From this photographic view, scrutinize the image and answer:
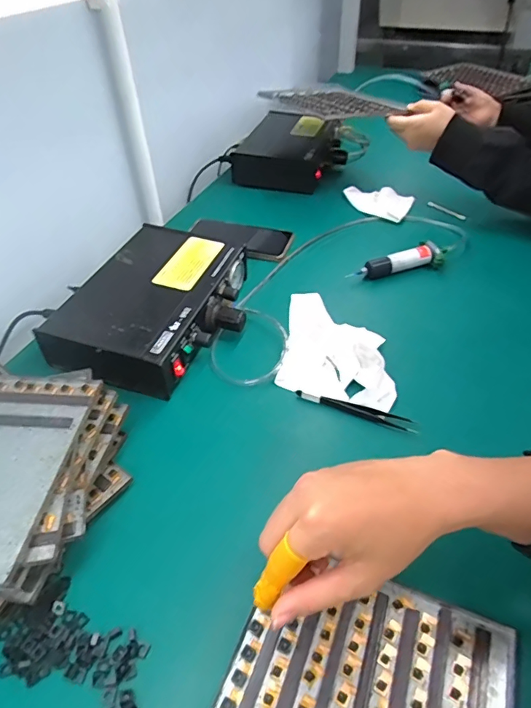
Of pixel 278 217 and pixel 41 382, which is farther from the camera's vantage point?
pixel 278 217

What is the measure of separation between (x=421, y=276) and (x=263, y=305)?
0.826 ft

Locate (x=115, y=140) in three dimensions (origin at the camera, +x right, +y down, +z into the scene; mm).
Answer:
(-234, -334, 724)

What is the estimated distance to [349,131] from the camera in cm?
102.4

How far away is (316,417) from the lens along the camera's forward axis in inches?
19.26

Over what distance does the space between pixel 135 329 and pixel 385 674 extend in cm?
37.7

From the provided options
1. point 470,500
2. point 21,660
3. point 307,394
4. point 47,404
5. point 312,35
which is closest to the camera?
point 470,500

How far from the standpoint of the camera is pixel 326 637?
0.34 metres

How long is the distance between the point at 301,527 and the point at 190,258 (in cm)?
41.9

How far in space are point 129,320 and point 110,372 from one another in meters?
0.06

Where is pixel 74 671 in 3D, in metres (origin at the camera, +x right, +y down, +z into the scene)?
(-0.133, 0.221, 0.329)

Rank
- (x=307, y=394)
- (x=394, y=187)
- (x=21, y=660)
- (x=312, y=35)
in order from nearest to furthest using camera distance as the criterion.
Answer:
(x=21, y=660) → (x=307, y=394) → (x=394, y=187) → (x=312, y=35)

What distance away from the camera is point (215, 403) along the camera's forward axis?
0.51m

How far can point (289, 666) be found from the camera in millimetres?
327

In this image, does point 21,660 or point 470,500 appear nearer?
point 470,500

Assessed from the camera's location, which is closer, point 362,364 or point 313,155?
point 362,364

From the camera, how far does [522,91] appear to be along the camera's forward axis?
1157mm

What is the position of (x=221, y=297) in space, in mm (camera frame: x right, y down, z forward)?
(-54, -70, 571)

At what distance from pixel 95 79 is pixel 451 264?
572 mm

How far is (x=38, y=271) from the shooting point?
69.0cm

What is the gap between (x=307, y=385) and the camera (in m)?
0.50

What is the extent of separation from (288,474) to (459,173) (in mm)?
551

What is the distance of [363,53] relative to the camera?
1667mm
